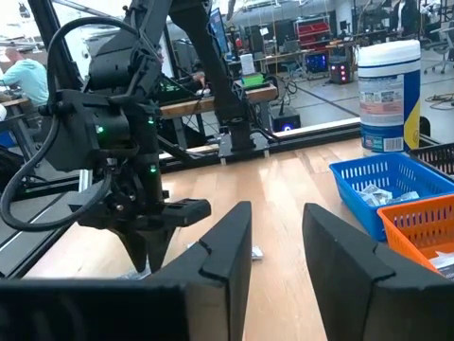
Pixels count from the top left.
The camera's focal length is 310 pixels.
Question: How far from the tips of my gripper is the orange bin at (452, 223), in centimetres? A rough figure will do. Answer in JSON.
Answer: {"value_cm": 35}

